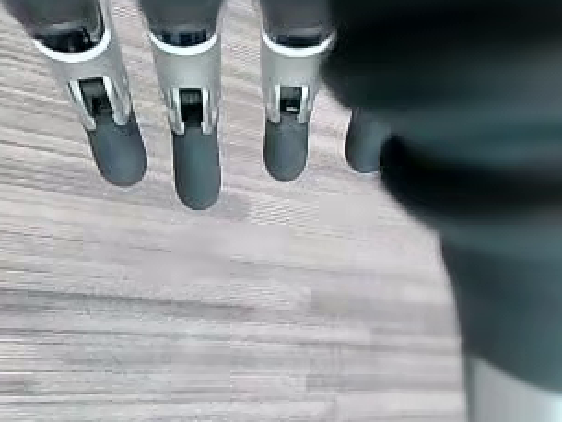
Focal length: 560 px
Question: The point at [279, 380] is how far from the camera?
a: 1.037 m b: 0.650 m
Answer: b

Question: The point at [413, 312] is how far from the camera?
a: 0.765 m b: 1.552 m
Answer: a

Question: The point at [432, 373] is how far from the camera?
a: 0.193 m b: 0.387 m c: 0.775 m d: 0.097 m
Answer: c

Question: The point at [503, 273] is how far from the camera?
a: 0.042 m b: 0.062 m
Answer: b

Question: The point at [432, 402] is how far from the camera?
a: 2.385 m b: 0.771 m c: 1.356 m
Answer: b

